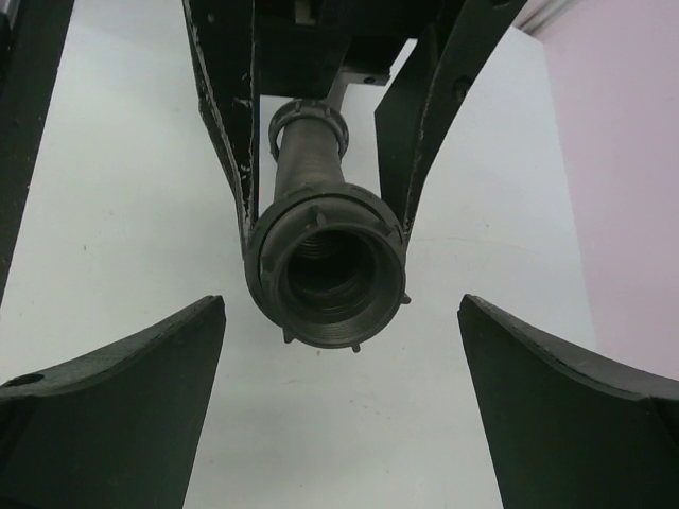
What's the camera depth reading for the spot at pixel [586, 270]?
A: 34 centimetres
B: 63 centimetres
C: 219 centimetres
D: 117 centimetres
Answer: B
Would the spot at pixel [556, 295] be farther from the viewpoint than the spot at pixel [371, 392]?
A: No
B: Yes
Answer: B
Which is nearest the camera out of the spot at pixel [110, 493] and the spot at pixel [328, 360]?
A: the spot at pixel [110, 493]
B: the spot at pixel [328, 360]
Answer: A
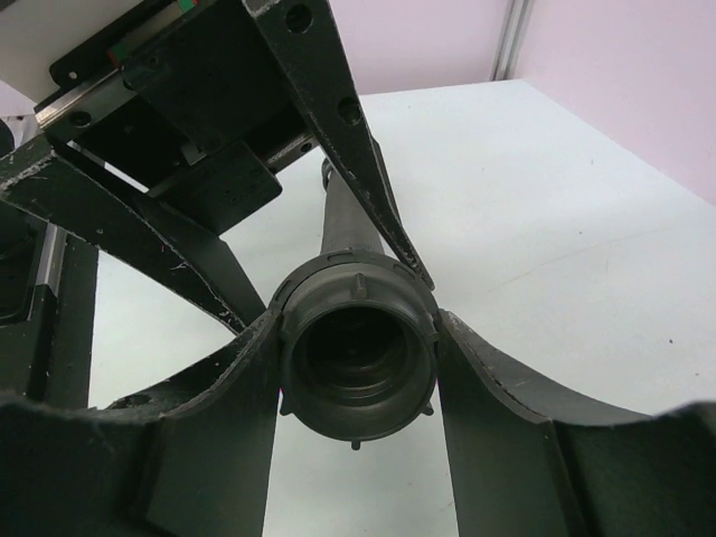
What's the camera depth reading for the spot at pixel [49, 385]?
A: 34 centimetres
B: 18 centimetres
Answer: A
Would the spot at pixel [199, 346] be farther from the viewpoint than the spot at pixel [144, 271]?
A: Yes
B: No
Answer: A
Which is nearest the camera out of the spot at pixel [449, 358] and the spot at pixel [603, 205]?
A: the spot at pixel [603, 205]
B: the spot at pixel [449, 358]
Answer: B
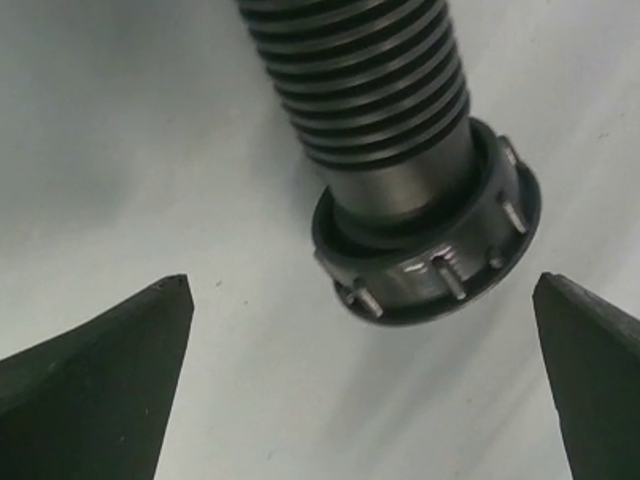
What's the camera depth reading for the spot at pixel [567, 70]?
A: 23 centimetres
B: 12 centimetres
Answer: A
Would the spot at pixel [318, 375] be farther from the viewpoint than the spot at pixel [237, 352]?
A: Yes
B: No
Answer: A
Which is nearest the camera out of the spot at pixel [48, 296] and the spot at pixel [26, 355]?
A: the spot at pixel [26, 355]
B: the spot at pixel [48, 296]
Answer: A
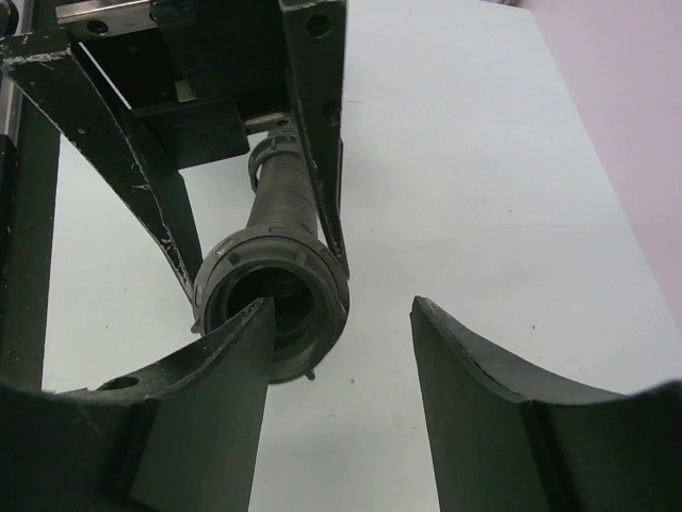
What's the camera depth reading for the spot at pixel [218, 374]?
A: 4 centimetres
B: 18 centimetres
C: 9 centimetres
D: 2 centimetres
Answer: C
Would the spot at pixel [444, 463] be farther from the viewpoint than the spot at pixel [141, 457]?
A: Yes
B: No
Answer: A
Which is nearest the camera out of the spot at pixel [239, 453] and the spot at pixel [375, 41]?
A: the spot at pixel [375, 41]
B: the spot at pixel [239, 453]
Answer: B
